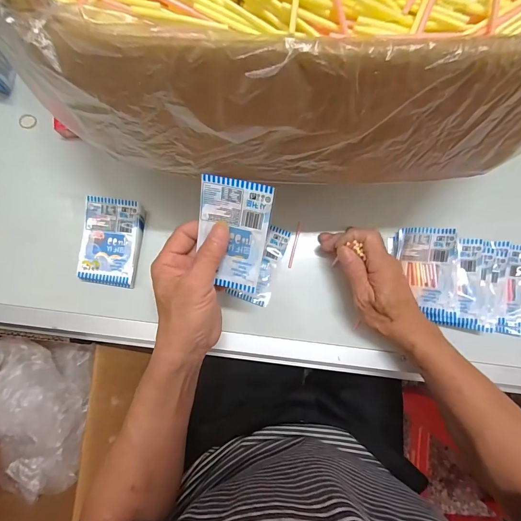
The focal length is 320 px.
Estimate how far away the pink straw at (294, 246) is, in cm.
42.3
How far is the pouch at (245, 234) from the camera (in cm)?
30.2
